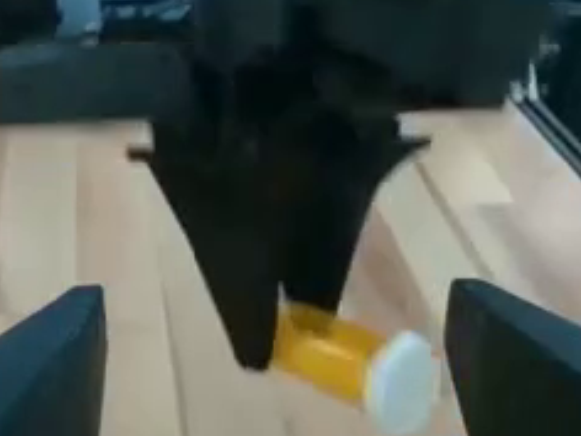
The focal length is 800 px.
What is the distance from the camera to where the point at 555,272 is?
45.9 cm

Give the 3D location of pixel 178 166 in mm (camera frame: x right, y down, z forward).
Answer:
(-34, -15, 235)

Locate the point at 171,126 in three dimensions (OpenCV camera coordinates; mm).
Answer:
(-31, -23, 202)

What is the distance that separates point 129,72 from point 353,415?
222mm

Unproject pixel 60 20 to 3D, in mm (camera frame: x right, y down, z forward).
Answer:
(-183, -156, 609)

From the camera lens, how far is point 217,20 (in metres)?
0.217

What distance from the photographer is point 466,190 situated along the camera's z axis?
51.7 centimetres

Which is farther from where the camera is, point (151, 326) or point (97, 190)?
point (97, 190)

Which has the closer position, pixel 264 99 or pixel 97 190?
pixel 264 99

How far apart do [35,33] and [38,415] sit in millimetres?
573

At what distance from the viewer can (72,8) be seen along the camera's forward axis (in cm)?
62.0

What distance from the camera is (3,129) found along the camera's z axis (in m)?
0.516

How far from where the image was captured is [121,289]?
0.408 metres

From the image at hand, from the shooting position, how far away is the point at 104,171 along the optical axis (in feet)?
1.613

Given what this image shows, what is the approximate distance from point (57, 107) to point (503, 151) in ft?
1.389

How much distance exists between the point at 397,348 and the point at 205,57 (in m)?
0.099

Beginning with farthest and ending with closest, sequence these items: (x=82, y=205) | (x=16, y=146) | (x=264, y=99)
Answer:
(x=16, y=146) > (x=82, y=205) > (x=264, y=99)

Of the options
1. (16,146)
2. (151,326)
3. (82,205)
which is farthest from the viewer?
(16,146)

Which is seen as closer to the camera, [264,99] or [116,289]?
[264,99]

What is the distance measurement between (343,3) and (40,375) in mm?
156

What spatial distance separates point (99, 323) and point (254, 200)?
0.445 ft

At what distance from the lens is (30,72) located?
0.192 metres

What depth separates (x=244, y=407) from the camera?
14.12 inches
